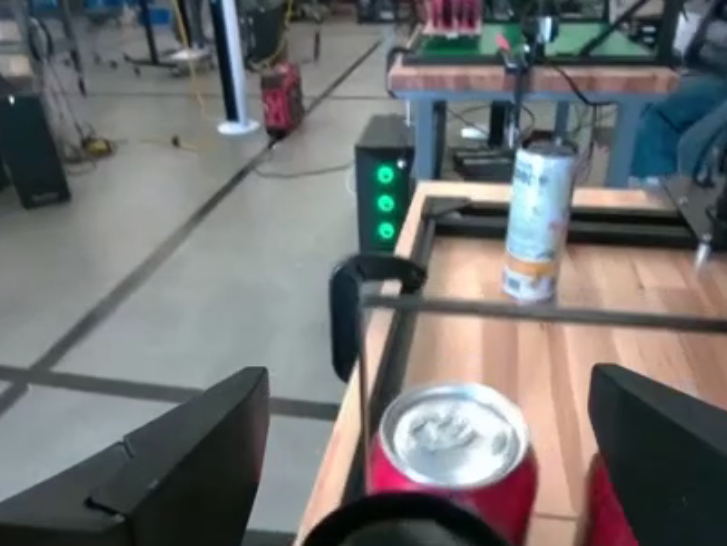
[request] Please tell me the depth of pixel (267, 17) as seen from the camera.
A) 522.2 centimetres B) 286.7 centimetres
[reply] A)
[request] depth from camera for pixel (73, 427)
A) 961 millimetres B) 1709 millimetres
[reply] B)
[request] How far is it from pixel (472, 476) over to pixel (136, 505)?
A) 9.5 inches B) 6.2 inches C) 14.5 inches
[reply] B)
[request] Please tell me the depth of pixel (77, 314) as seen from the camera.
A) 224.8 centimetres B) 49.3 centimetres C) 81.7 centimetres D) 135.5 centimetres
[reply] A)
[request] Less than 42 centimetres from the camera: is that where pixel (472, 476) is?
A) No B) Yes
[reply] B)
